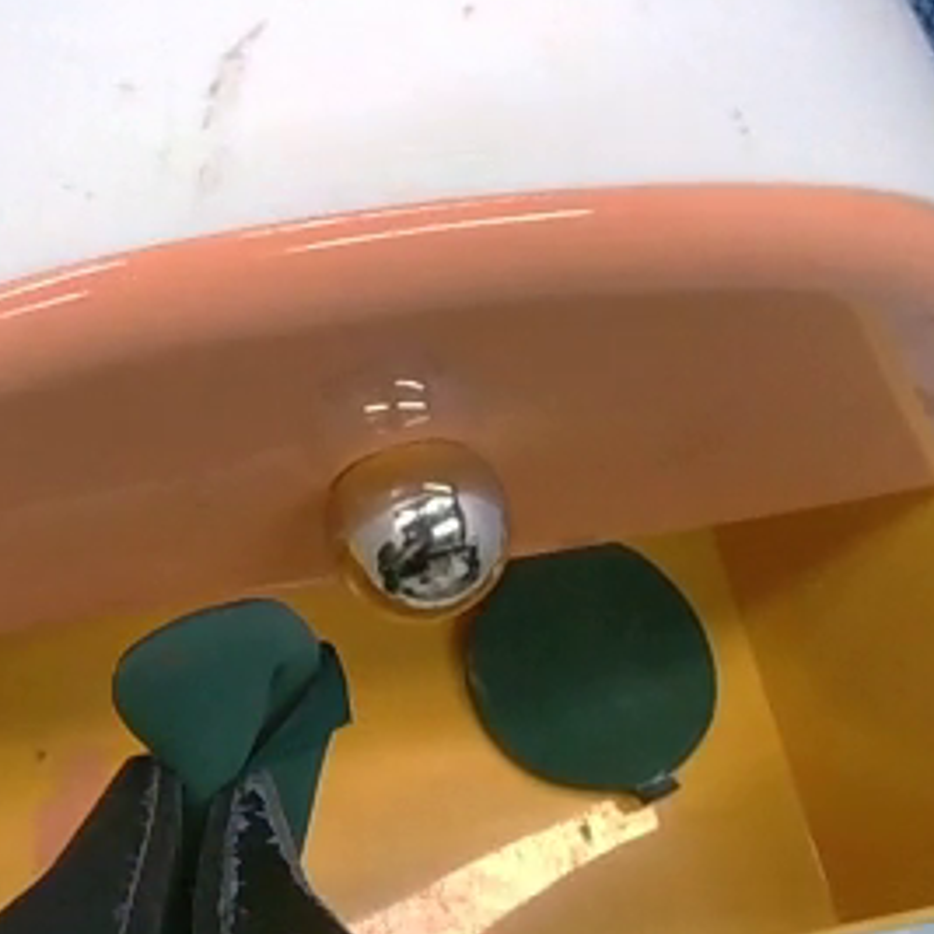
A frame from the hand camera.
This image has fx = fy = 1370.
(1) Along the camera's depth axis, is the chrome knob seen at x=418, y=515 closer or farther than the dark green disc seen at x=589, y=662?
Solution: Closer
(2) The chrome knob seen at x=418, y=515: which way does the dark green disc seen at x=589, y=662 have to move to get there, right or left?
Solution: Left
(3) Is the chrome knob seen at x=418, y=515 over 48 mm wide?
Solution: No
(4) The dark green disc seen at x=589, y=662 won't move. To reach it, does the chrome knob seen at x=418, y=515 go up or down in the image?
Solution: Down
